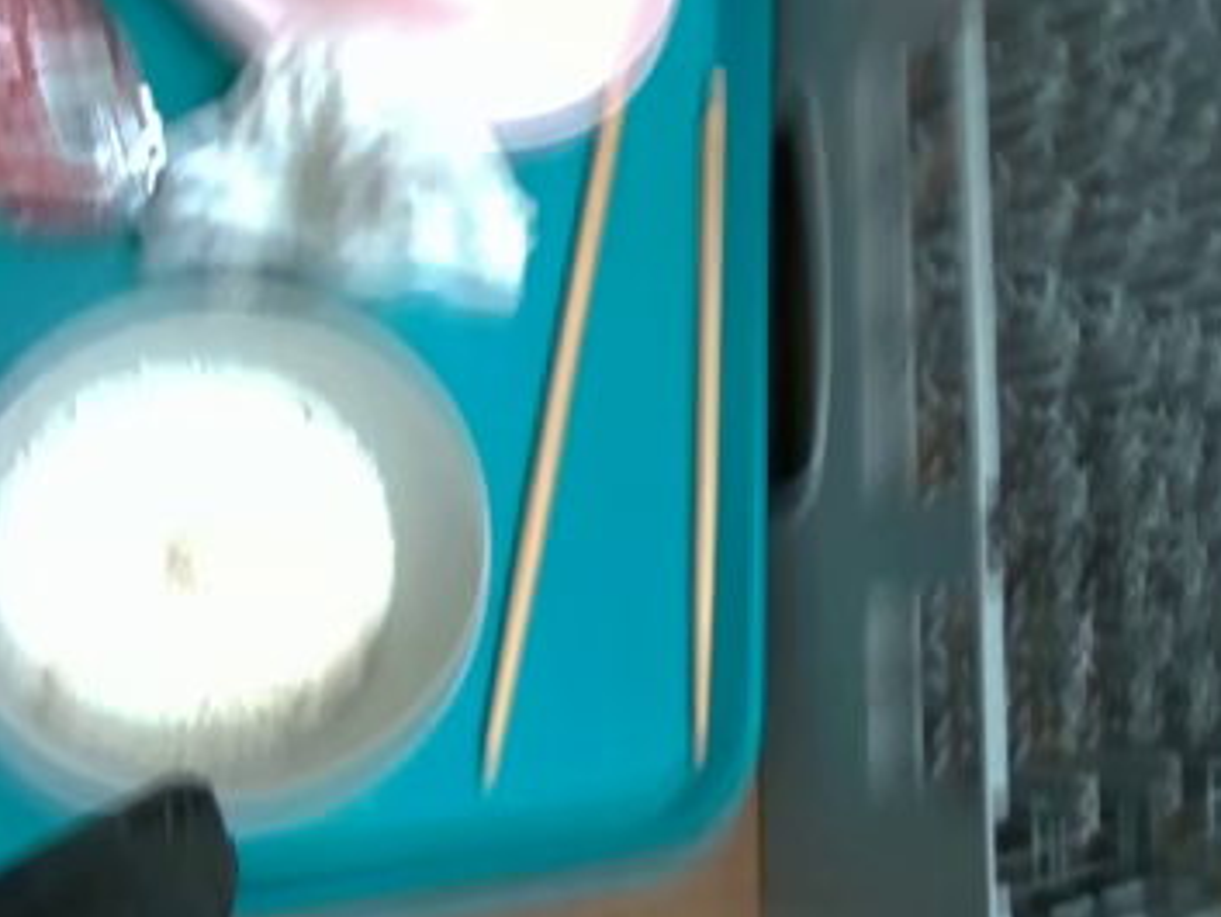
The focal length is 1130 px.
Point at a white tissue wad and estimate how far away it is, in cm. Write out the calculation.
Pixel: (333, 181)
Opposite edges: (170, 140), (513, 182)
Size in pixels = sqrt((513 - 170)^2 + (182 - 140)^2) = 346 px
Physical size: about 9.1 cm
Depth = focal length * physical size / size in pixels = 1130 * 9.1 / 346 = 29.7 cm
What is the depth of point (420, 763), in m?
0.33
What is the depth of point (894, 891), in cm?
36.1
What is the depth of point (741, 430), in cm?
41.0
